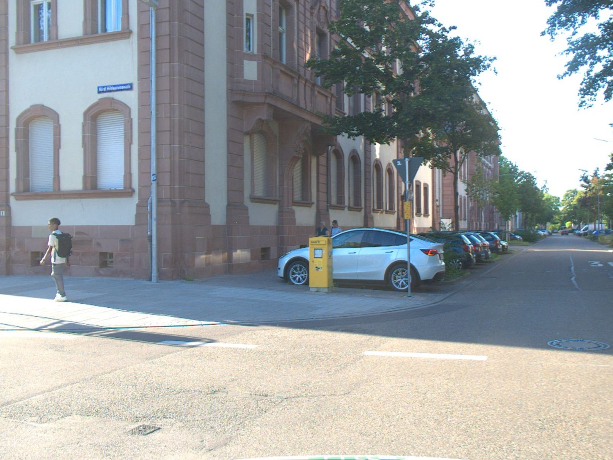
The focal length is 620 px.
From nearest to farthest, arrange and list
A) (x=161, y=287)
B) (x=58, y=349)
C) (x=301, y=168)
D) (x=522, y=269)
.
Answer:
(x=58, y=349) < (x=161, y=287) < (x=522, y=269) < (x=301, y=168)

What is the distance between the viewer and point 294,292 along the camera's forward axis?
1487 centimetres

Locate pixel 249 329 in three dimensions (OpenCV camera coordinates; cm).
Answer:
(-88, 148, 969)

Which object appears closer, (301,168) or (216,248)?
(216,248)

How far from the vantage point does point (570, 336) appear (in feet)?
28.0

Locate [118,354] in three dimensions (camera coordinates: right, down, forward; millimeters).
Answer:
(-2383, 1501, 7928)

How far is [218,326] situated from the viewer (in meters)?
10.1

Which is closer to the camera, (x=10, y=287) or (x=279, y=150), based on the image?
(x=10, y=287)

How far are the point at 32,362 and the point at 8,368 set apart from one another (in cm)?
35

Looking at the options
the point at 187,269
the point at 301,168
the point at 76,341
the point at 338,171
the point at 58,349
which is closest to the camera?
the point at 58,349

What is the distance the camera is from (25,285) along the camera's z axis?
16507mm

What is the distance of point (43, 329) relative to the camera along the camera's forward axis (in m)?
10.4

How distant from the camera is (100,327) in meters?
10.4

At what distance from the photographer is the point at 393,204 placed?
3905 cm

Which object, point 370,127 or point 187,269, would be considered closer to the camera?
point 187,269

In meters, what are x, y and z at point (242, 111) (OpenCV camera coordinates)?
(-2.10, -3.71, 20.40)

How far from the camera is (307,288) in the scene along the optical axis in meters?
15.8

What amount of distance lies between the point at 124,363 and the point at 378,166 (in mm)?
30169

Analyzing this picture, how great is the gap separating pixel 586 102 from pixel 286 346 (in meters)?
16.9

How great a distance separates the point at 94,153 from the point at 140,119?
1966 millimetres

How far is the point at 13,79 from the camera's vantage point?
63.9ft

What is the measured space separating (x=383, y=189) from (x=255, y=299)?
2441 cm

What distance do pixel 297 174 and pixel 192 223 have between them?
9013 mm
